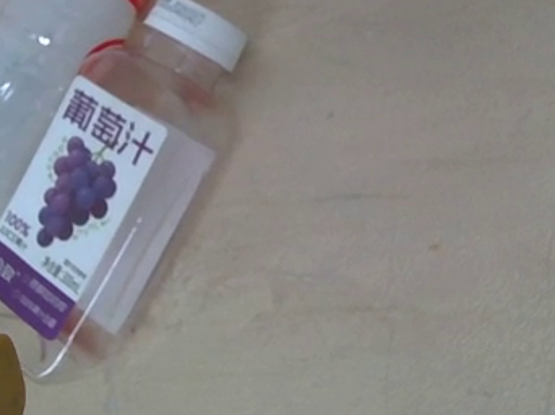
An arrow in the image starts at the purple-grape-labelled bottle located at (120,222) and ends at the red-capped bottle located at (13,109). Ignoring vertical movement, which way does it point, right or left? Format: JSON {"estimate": "left"}
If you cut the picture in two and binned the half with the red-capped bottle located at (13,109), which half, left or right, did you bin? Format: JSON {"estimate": "left"}
